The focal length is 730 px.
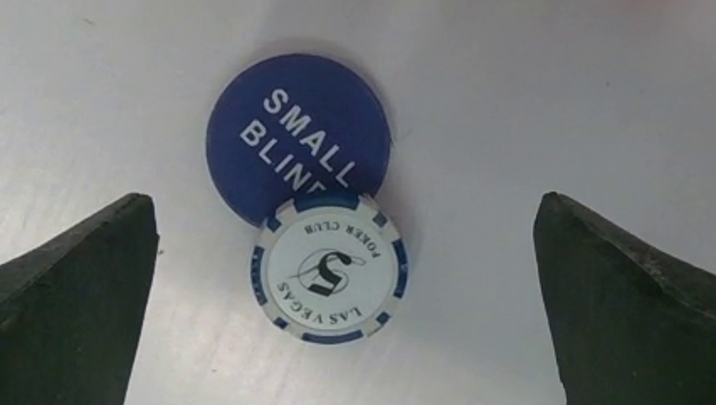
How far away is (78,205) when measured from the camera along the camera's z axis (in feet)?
0.63

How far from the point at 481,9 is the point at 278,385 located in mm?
113

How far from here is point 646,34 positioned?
186 mm

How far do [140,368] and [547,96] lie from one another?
130 millimetres

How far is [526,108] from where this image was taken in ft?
0.62

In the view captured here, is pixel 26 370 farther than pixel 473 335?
No

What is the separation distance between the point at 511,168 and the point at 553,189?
0.041 ft

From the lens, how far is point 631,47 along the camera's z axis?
0.612 feet

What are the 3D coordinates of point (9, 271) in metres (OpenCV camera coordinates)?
(-0.048, 0.009, 0.101)

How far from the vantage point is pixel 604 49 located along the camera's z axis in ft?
0.61

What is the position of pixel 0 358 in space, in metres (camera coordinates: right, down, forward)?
(-0.041, 0.018, 0.084)

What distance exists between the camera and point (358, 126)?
0.19 metres

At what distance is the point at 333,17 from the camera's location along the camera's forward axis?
0.18 meters

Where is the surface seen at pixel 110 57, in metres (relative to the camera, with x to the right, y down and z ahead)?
(-0.065, -0.038, 0.185)

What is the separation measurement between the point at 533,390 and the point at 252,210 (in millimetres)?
90

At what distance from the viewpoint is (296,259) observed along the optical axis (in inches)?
7.34

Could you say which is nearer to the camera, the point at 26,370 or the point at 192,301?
the point at 26,370

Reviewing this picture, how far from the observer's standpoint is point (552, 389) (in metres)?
0.20

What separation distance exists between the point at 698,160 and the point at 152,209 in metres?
0.14

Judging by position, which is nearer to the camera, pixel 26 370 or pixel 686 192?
pixel 26 370

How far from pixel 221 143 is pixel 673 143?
0.12 metres
